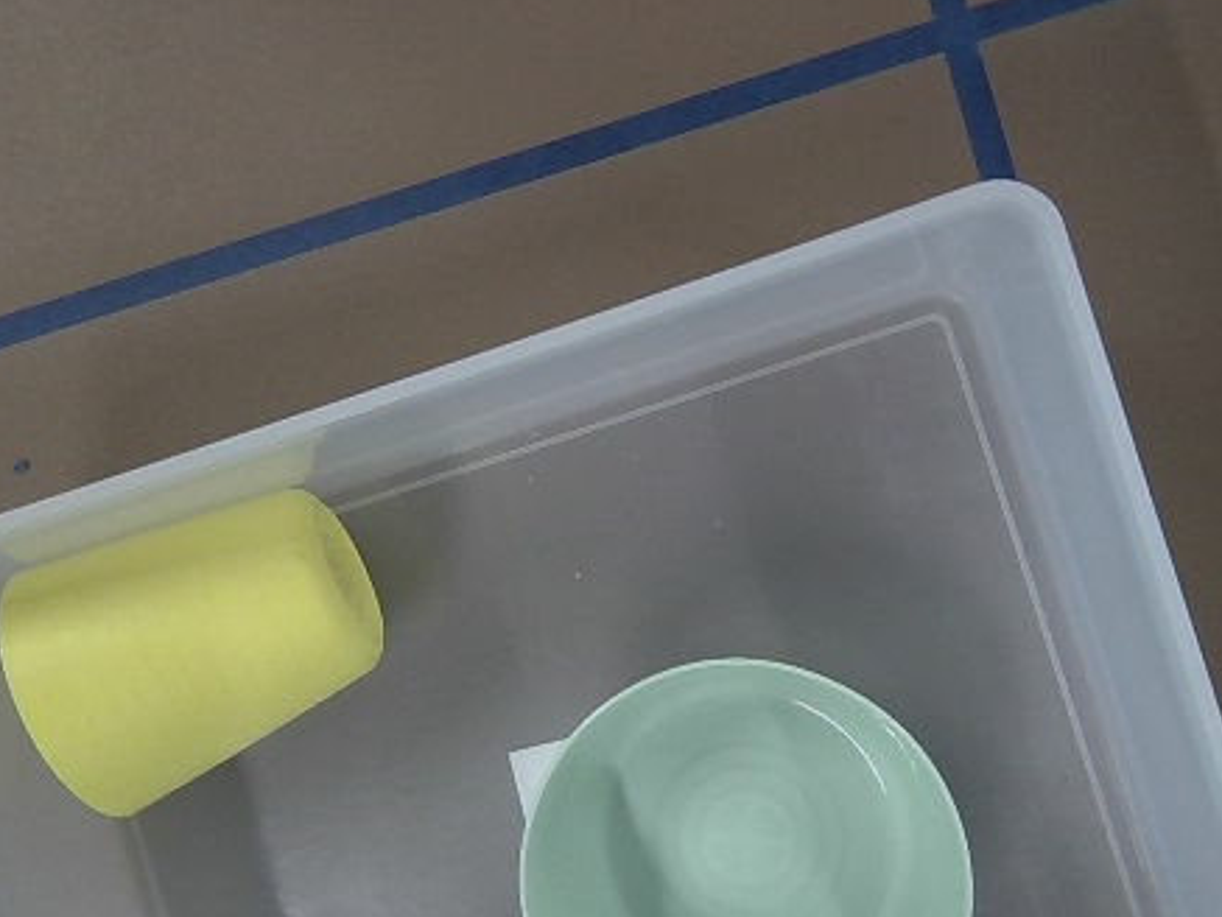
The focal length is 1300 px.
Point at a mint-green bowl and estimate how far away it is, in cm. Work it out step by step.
Location: (745, 879)
Edge pixels: (521, 886), (971, 886)
Apparent size = 971 - 521 = 450 px
Actual size ≈ 12.3 cm
Distance from the camera = focal length * actual size / apparent size = 1300 * 12.3 / 450 = 35.5 cm
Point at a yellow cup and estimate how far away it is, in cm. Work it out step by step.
Location: (188, 644)
Edge pixels: (23, 723), (351, 541)
Apparent size = sqrt((351 - 23)^2 + (723 - 541)^2) = 375 px
Actual size ≈ 9.6 cm
Distance from the camera = focal length * actual size / apparent size = 1300 * 9.6 / 375 = 33.3 cm
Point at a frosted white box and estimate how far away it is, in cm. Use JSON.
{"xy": [585, 356], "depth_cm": 32.1}
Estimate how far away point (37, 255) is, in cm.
41.8
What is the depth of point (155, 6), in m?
0.413
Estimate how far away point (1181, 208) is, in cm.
37.5
